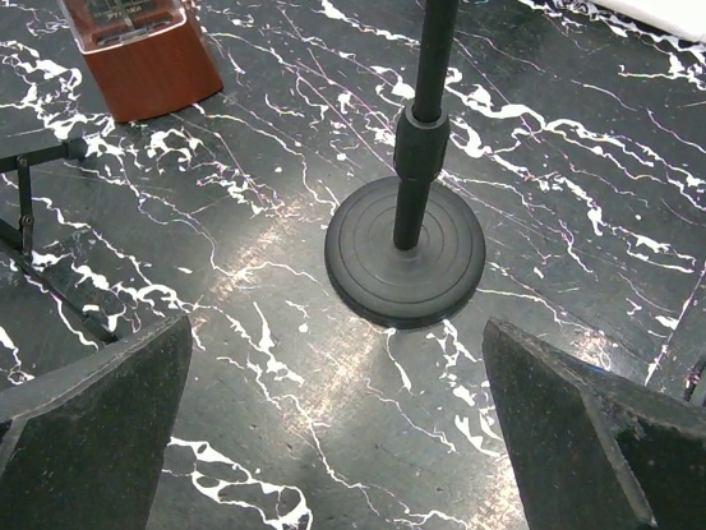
Q: In this image, which is closer: point (541,203) or point (8,514)?
A: Point (8,514)
Q: If I'm looking through this camera, how far away is point (203,49)?
A: 37.9 centimeters
Q: camera to point (367,413) distance pls
A: 31.1 centimeters
Q: How far apart are point (367,413) and point (295,22) in real space, point to point?
A: 33.7 centimeters
Q: Range to point (147,424)?
A: 11.5 centimeters
Q: Give me the depth of point (295,22).
A: 43.9 centimeters
Q: Quick sanity check: point (359,47) more than 20 centimeters out from the camera? Answer yes or no.
A: Yes
